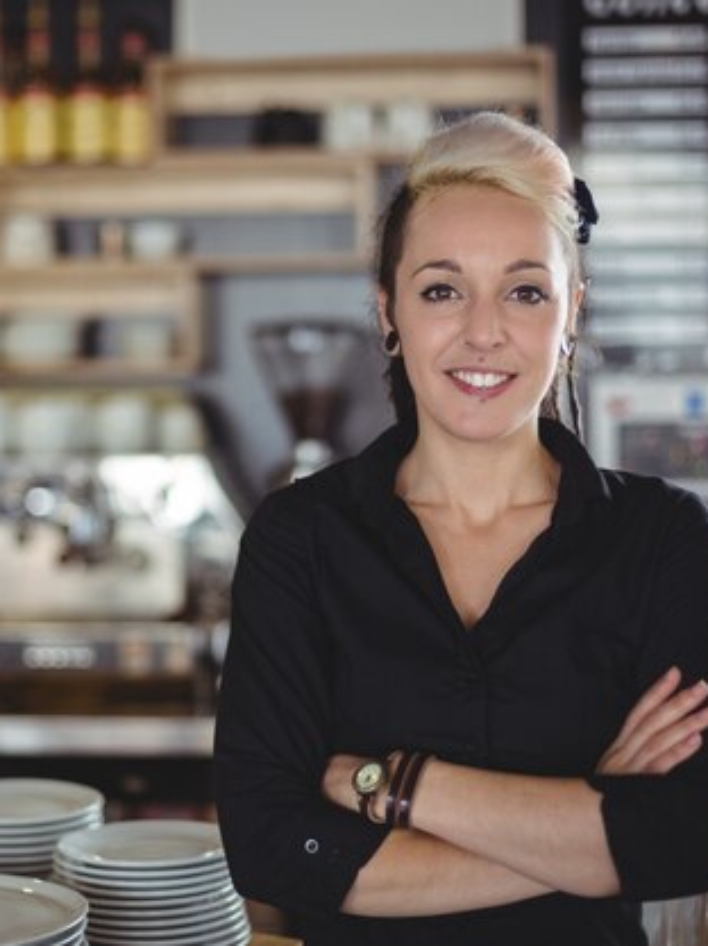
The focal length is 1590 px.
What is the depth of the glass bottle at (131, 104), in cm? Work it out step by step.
Edges: (131, 28), (131, 164)
Actual size ≈ 37.7 cm
Size in pixels = 164 − 28 = 136 px
Distance from the camera = focal length × actual size ÷ size in pixels = 1590 × 37.7 ÷ 136 = 440.8 cm
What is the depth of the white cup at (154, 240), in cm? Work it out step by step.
Edges: (127, 239), (181, 239)
Actual size ≈ 15.2 cm
Size in pixels = 181 − 127 = 54 px
Distance from the camera = focal length × actual size ÷ size in pixels = 1590 × 15.2 ÷ 54 = 447.6 cm
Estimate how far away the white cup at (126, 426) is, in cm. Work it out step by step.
Edges: (122, 393), (122, 453)
Actual size ≈ 16.6 cm
Size in pixels = 453 − 393 = 60 px
Distance from the camera = focal length × actual size ÷ size in pixels = 1590 × 16.6 ÷ 60 = 439.9 cm
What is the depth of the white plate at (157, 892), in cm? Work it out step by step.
Edges: (51, 881), (232, 886)
Actual size ≈ 19.0 cm
Size in pixels = √((232 − 51)² + (886 − 881)²) = 181 px
Distance from the camera = focal length × actual size ÷ size in pixels = 1590 × 19.0 ÷ 181 = 166.9 cm
